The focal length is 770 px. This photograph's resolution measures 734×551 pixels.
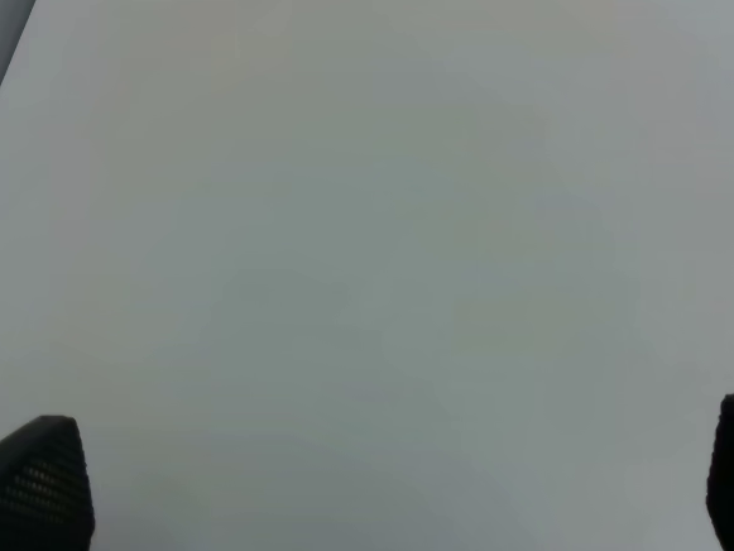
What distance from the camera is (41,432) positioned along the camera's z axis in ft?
0.357

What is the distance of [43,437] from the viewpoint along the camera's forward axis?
10.8 centimetres

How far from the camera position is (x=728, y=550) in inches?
4.55

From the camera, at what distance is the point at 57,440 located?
0.361 ft

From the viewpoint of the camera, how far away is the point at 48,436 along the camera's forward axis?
0.356 feet

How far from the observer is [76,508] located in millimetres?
116
